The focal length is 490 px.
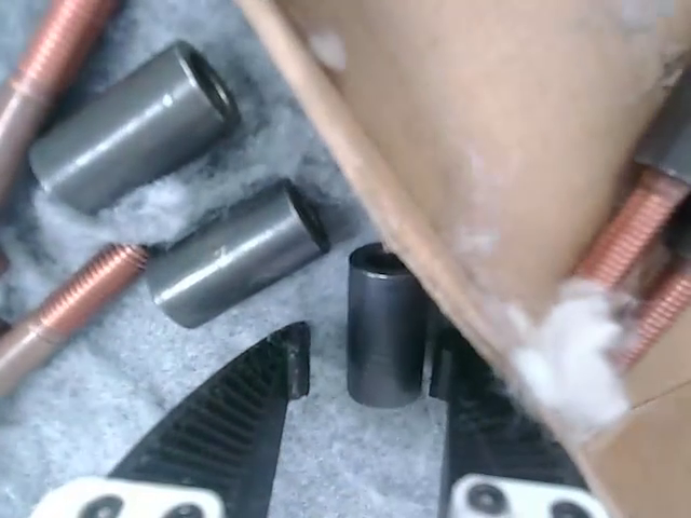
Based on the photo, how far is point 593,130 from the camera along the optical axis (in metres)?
0.11

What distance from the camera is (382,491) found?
5.54 inches

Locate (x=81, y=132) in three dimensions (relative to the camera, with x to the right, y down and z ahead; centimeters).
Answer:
(-5.2, -2.4, 9.2)

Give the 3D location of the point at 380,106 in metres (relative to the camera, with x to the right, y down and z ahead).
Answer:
(0.005, -0.033, 0.104)

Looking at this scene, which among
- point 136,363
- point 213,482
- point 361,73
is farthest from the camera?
point 136,363

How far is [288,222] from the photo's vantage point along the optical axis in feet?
0.32

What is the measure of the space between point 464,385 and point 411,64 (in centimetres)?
6.9

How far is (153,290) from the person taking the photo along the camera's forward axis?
0.339 ft

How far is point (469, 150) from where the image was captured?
11.0 centimetres

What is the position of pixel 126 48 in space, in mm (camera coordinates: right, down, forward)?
(-47, -44, 101)

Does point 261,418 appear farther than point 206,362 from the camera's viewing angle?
No

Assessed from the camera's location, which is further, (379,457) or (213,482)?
(379,457)

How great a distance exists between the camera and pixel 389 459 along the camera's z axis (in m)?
0.14

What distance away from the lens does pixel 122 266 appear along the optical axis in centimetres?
10.6

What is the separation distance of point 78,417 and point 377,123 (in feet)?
0.35

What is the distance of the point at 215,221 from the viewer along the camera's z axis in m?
0.10

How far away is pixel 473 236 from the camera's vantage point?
0.379ft

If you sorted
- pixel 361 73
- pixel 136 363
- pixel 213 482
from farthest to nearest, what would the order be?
pixel 136 363 → pixel 361 73 → pixel 213 482

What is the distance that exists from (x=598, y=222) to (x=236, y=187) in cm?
8.5

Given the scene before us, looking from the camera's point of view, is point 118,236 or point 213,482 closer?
point 213,482

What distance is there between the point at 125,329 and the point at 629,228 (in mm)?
119

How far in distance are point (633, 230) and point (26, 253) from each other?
13.5 centimetres
